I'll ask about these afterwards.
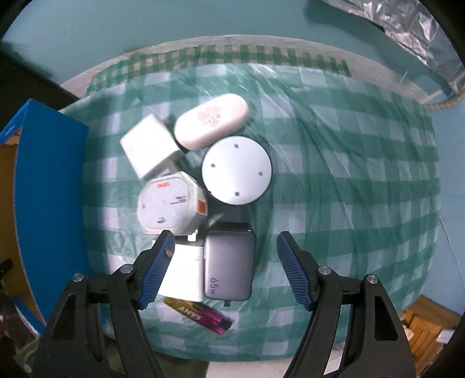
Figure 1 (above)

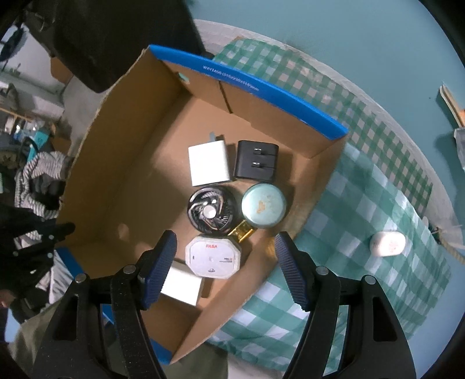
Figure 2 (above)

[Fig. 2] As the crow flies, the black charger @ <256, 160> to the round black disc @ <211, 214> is 0.083 m.
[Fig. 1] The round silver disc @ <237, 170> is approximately 0.058 m in width.
